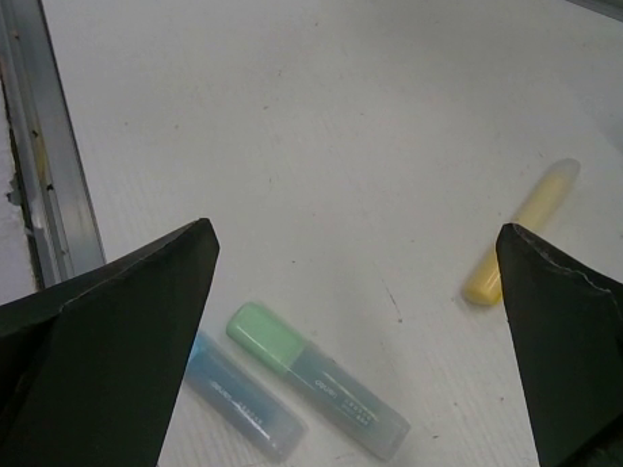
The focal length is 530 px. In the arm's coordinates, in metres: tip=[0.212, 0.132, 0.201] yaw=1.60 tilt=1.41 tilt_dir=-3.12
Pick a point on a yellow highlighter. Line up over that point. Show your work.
Yellow highlighter: pixel (543, 202)
Going straight down, the gripper lands at: (357, 363)
Gap right in the image ~ 0.122 m
Gap up in the image ~ 0.102 m
Image right, in the arm's axes = (cos(yaw), sin(yaw)) = (cos(1.60), sin(1.60)) = (-0.029, 1.000)
Image up, in the arm's axes = (-sin(yaw), cos(yaw)) = (-1.000, -0.029)
Move = gap right * image right + gap up * image up = 0.122 * (-0.029, 1.000) + 0.102 * (-1.000, -0.029) = (-0.106, 0.119) m
New position = tip + move = (0.212, 0.132) + (-0.106, 0.119) = (0.106, 0.251) m
Distance to move = sqrt((-0.106)**2 + 0.119**2) = 0.159 m
Lined up to begin with (within 0.02 m)? 0.159 >= 0.02, so no
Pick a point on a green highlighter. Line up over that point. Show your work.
Green highlighter: pixel (317, 379)
Going straight down, the gripper lands at: (357, 363)
Gap right in the image ~ -0.022 m
Gap up in the image ~ -0.009 m
Image right, in the arm's axes = (cos(yaw), sin(yaw)) = (cos(1.60), sin(1.60)) = (-0.029, 1.000)
Image up, in the arm's axes = (-sin(yaw), cos(yaw)) = (-1.000, -0.029)
Move = gap right * image right + gap up * image up = -0.022 * (-0.029, 1.000) + (-0.009) * (-1.000, -0.029) = (0.010, -0.022) m
New position = tip + move = (0.212, 0.132) + (0.010, -0.022) = (0.222, 0.110) m
Distance to move = sqrt(0.010**2 + (-0.022)**2) = 0.024 m
Lined up to begin with (within 0.02 m)? 0.024 >= 0.02, so no
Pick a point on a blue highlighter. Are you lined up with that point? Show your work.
Blue highlighter: pixel (245, 397)
Going straight down, the gripper lands at: (357, 363)
Gap right in the image ~ -0.062 m
Gap up in the image ~ -0.020 m
Image right, in the arm's axes = (cos(yaw), sin(yaw)) = (cos(1.60), sin(1.60)) = (-0.029, 1.000)
Image up, in the arm's axes = (-sin(yaw), cos(yaw)) = (-1.000, -0.029)
Move = gap right * image right + gap up * image up = -0.062 * (-0.029, 1.000) + (-0.020) * (-1.000, -0.029) = (0.022, -0.061) m
New position = tip + move = (0.212, 0.132) + (0.022, -0.061) = (0.234, 0.071) m
Distance to move = sqrt(0.022**2 + (-0.061)**2) = 0.065 m
Lined up (within 0.02 m)? 0.065 >= 0.02, so no
